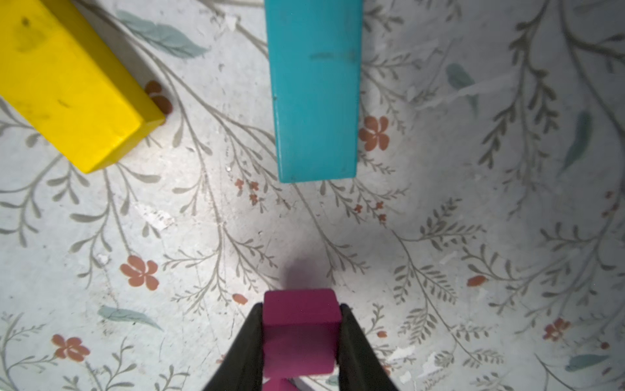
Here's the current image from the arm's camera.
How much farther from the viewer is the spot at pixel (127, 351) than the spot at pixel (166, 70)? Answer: 41 mm
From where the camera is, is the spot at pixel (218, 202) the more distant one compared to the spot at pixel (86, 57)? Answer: Yes
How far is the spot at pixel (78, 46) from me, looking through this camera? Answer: 62 mm
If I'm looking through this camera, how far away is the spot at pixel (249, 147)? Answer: 89 mm
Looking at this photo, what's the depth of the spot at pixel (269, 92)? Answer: 83 mm
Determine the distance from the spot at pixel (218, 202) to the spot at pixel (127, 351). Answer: 100 mm
